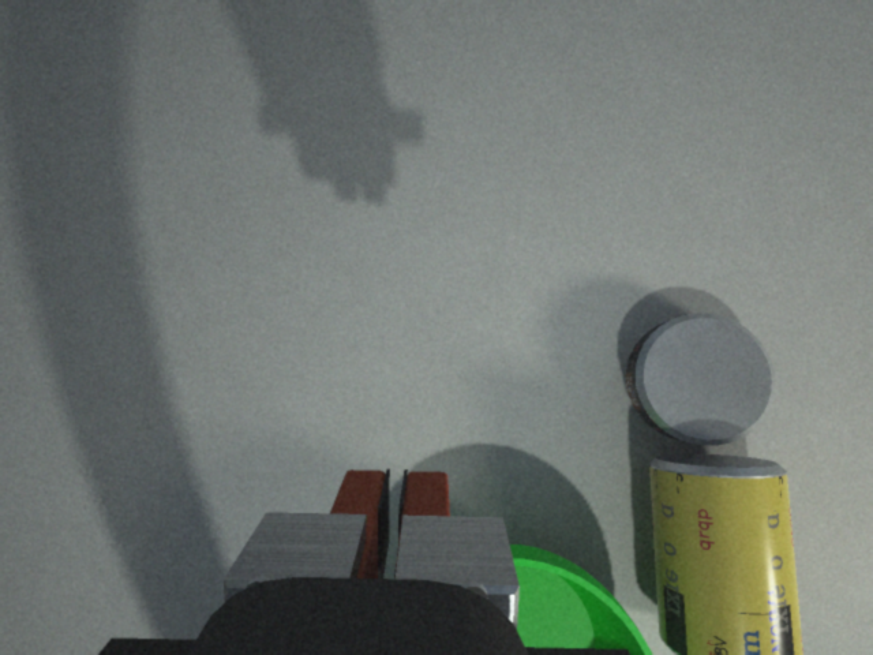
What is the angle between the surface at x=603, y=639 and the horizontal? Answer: 62°
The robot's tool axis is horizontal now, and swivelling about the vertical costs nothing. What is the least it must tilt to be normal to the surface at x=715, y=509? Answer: 67°
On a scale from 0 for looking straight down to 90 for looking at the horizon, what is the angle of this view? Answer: 10°
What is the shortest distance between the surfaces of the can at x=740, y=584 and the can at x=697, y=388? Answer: 0.8 cm
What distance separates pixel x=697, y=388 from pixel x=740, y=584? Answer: 11.1 cm
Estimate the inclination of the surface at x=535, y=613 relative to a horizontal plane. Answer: 0°
